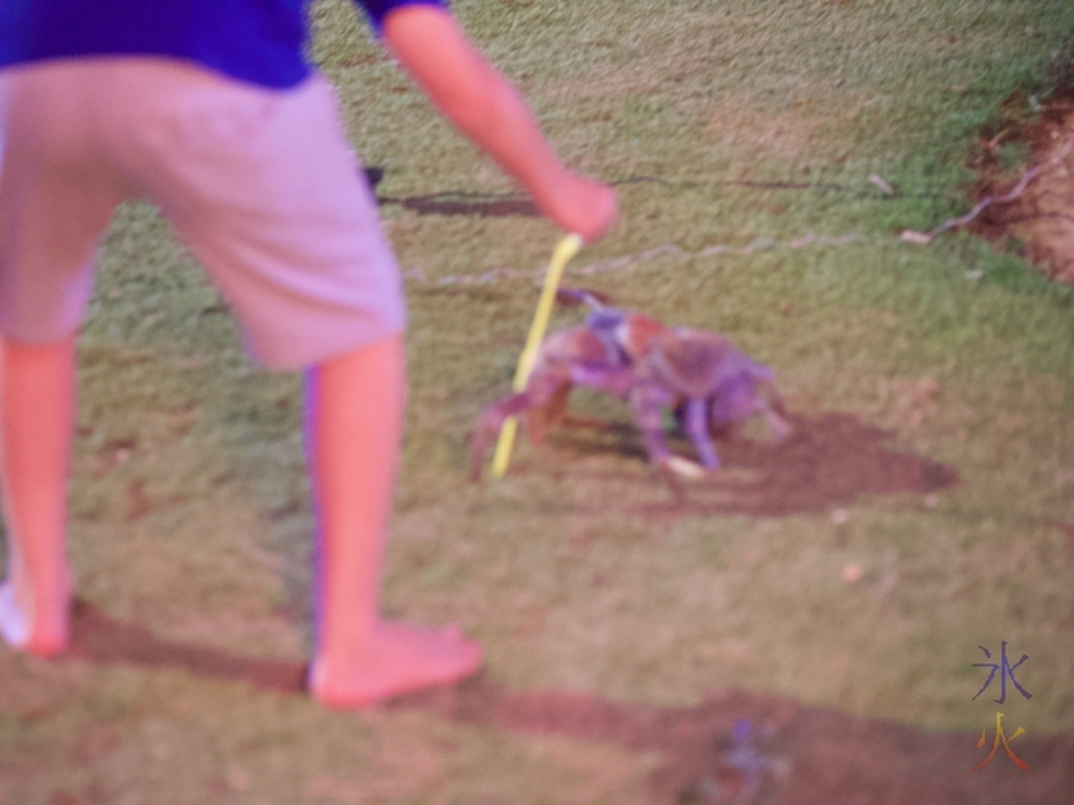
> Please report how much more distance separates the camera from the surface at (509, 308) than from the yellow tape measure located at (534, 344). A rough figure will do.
0.5 m.
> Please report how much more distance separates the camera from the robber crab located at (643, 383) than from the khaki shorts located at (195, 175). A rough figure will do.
0.7 m.
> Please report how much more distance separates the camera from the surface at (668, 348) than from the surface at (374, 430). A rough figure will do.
0.6 m.
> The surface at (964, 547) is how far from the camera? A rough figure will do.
2.6 m.
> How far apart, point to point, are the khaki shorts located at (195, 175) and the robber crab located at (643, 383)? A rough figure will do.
0.9 m.
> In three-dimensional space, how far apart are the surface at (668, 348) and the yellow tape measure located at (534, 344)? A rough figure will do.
0.2 m.
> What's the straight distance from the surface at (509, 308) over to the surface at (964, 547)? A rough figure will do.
0.9 m.
